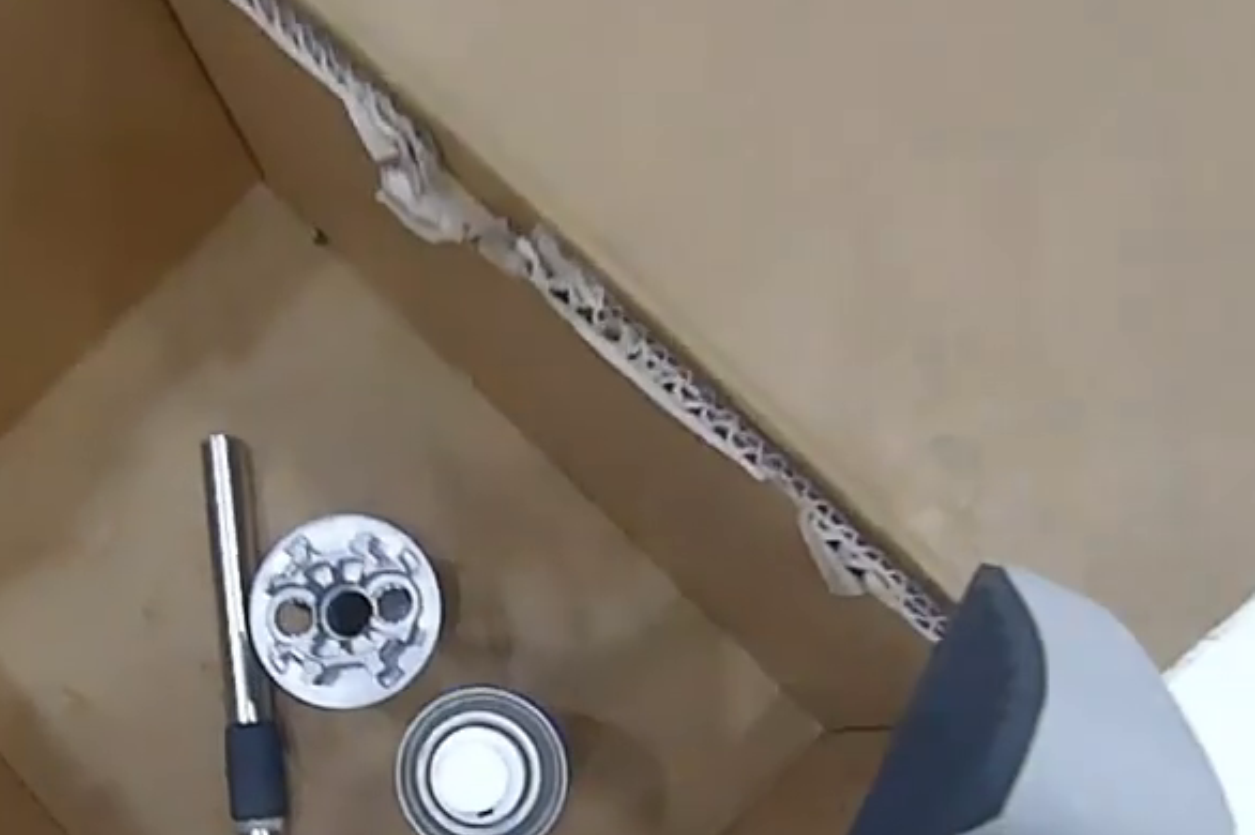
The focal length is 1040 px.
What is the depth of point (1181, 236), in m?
0.181
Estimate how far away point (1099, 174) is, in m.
0.184
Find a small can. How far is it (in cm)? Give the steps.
Pixel: (476, 761)
Edge pixels: (397, 773), (568, 773)
Size in the image = 568 - 397 = 171 px
Actual size ≈ 5.7 cm
Depth = focal length · actual size / size in the image = 1040 · 5.7 / 171 = 34.7 cm
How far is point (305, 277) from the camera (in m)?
0.389
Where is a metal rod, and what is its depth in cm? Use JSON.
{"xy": [258, 799], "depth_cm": 34.7}
